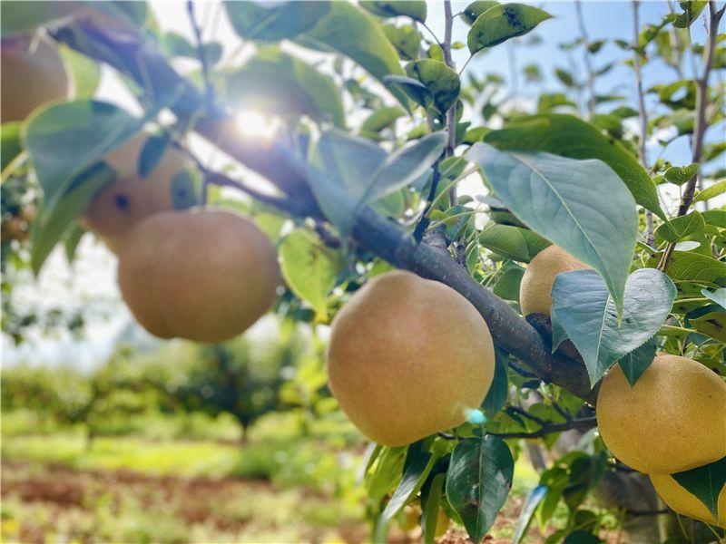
### Depth-wise, the ripe pear at pixel <409, 357> or the twig at pixel <553, 428>: which comes first? Reply in plain English.
Closer: the ripe pear

### How far away does the large green leaf at pixel <578, 148> sit from the point where this was shot? Round it. Reply in plain English.
About 0.49 metres from the camera.

### What's the actual width across the ripe pear at pixel <409, 357>? Round it. Reply in plain English.
About 0.09 metres across.

### How long would a straight line from the large green leaf at pixel <578, 148> to the twig at pixel <553, 428> be? Round it. Reply in plain English.
roughly 0.28 metres

